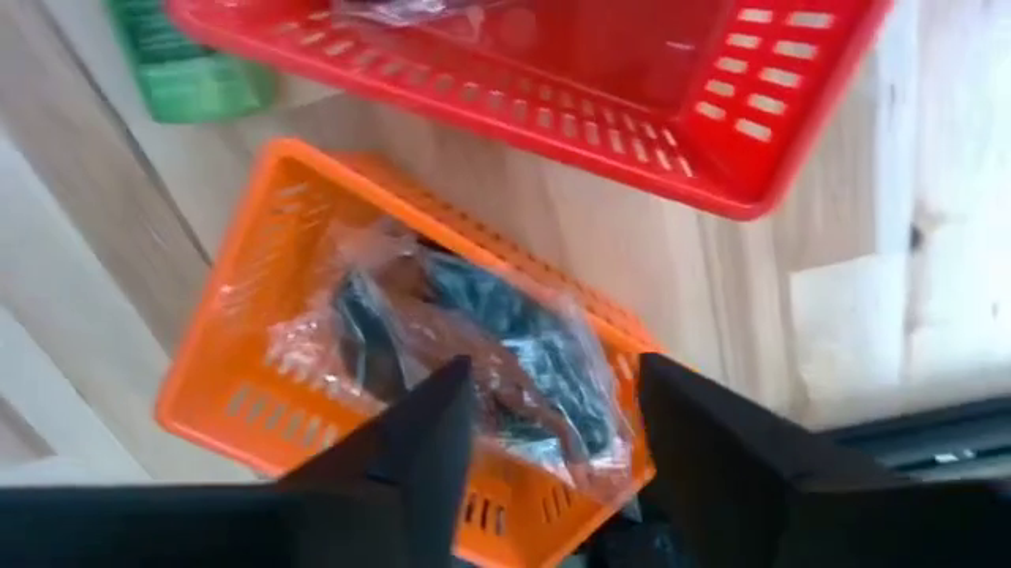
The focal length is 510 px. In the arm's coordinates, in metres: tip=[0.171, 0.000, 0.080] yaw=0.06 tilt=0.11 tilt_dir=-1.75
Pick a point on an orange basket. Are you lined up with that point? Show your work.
Orange basket: pixel (237, 407)
Going straight down, the gripper lands at: (556, 297)
Offset right in the image ≈ -0.102 m
Offset up in the image ≈ -0.046 m
Image right, in the arm's axes = (cos(yaw), sin(yaw)) = (cos(0.06), sin(0.06)) = (0.998, 0.060)
Image up, in the arm's axes = (-sin(yaw), cos(yaw)) = (-0.060, 0.998)
Move = offset right × image right + offset up × image up = -0.102 × (0.998, 0.060) + (-0.046) × (-0.060, 0.998) = (-0.099, -0.052) m
Target = tip + move = (0.171, 0.000) + (-0.099, -0.052) = (0.072, -0.052) m
Length of the move = √((-0.099)² + (-0.052)²) = 0.112 m
Lined up (within 0.02 m)? 0.112 ≥ 0.02, so no
